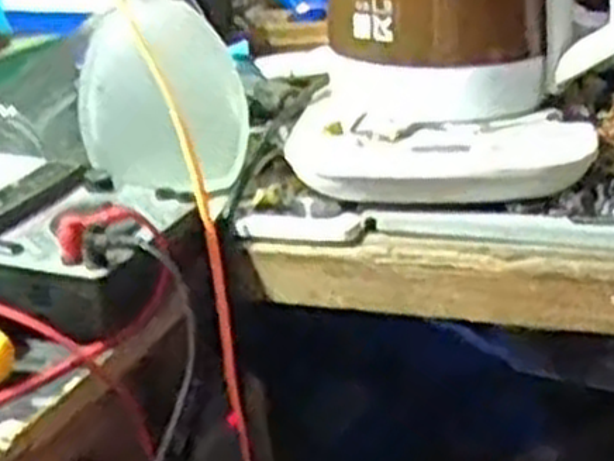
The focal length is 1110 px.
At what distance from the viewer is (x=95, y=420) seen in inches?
21.93

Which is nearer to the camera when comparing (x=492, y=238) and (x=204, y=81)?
(x=492, y=238)

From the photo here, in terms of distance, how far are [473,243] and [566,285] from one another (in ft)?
0.17

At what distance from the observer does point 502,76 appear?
24.81 inches

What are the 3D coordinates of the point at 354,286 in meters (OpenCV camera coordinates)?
(0.024, 0.029, 0.575)

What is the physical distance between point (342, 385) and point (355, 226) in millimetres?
291

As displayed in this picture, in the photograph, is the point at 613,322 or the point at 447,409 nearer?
the point at 613,322

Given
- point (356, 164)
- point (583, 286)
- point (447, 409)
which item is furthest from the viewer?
point (447, 409)

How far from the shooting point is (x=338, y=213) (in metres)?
0.59

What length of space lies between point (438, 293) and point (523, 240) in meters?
0.05

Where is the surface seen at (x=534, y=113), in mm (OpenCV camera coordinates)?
(128, -66, 617)

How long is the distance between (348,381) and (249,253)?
0.28 m

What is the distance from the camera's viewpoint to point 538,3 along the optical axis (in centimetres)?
61.7

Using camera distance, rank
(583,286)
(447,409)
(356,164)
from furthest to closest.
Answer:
(447,409)
(356,164)
(583,286)

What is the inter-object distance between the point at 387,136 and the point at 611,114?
0.12 meters

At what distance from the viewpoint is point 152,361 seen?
2.024 feet

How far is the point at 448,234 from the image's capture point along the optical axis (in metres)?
0.56

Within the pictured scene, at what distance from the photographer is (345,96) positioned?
0.65m

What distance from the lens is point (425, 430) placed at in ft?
2.78

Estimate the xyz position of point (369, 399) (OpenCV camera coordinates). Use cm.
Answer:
(4.8, 12.8, 84.7)

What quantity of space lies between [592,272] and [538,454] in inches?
13.74

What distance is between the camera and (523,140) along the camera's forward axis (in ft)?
1.93

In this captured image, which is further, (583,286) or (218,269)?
(218,269)
